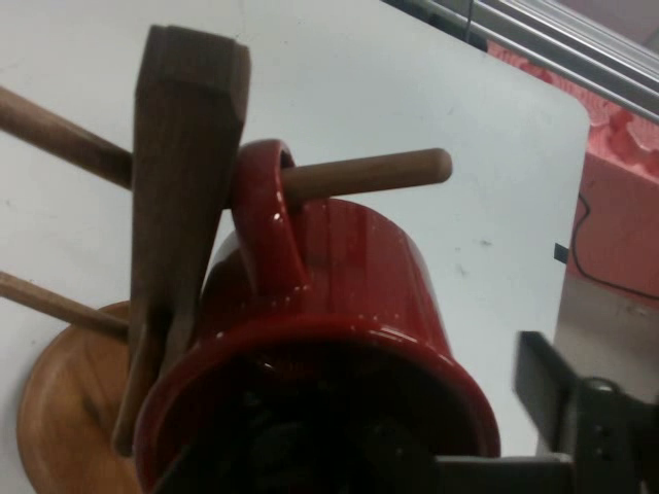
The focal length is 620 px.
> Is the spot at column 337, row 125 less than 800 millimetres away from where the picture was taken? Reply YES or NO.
YES
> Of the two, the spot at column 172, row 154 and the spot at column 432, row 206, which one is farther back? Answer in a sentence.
From the camera's viewpoint, the farther of the spot at column 172, row 154 and the spot at column 432, row 206 is the spot at column 432, row 206.
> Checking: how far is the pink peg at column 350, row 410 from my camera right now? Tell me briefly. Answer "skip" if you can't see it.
skip
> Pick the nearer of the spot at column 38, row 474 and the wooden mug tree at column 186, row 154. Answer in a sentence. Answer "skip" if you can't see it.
Of the spot at column 38, row 474 and the wooden mug tree at column 186, row 154, the one in front from the camera's view is the wooden mug tree at column 186, row 154.
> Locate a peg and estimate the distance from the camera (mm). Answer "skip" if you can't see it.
column 376, row 173, 147 millimetres
